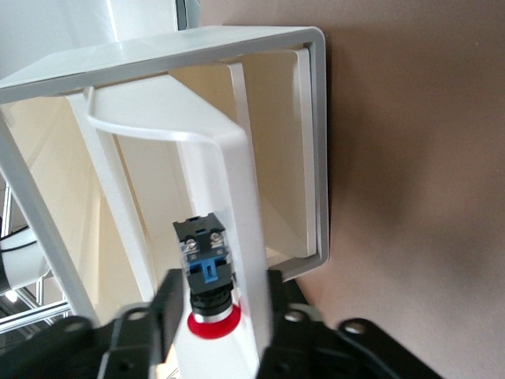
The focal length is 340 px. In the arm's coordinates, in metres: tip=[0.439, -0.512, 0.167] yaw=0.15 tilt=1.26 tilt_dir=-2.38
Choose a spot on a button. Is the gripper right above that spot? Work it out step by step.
Button: at (210, 283)
Where the gripper would land: (251, 289)
Error right in the image ≈ -0.033 m
Error up in the image ≈ -0.032 m
Image right, in the arm's axes = (cos(yaw), sin(yaw)) = (cos(0.15), sin(0.15)) = (0.989, 0.149)
Image up, in the arm's axes = (-sin(yaw), cos(yaw)) = (-0.149, 0.989)
Move = error right × image right + error up × image up = -0.033 × (0.989, 0.149) + (-0.032) × (-0.149, 0.989) = (-0.028, -0.037) m
Target = tip + move = (0.439, -0.512) + (-0.028, -0.037) = (0.411, -0.549) m
Distance to move = √((-0.028)² + (-0.037)²) = 0.046 m
Lined up (within 0.02 m)? 0.046 ≥ 0.02, so no
